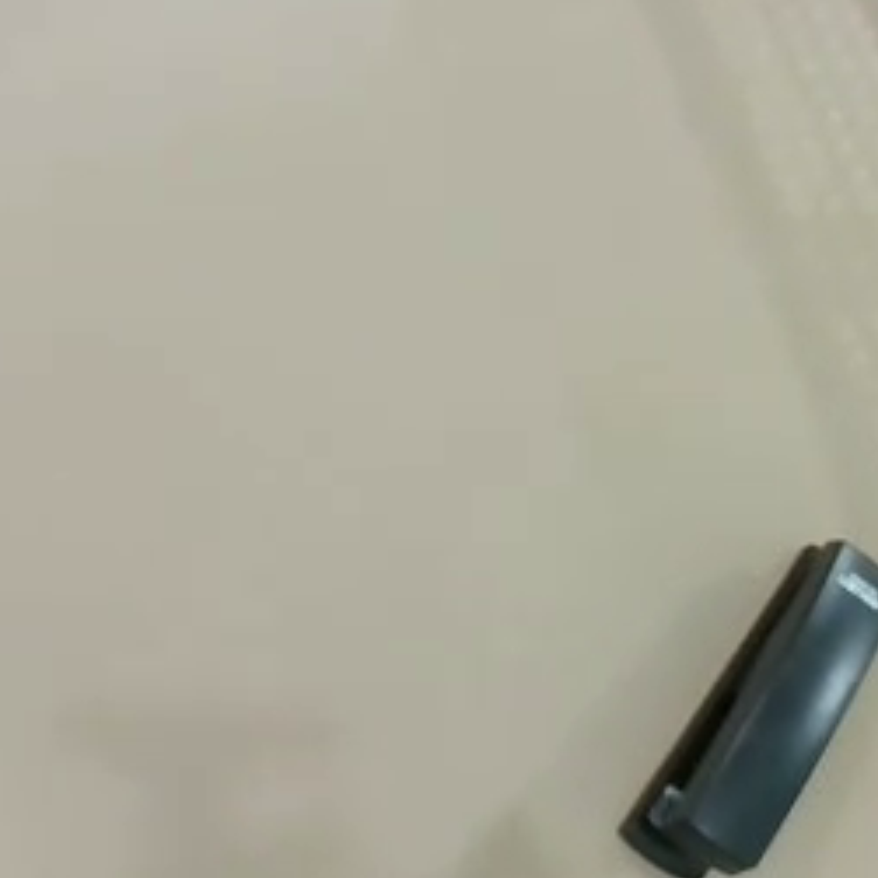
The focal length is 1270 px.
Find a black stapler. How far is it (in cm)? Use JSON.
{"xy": [736, 771], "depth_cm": 37.2}
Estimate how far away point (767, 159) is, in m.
0.450
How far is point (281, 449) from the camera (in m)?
0.413
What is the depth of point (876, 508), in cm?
44.0
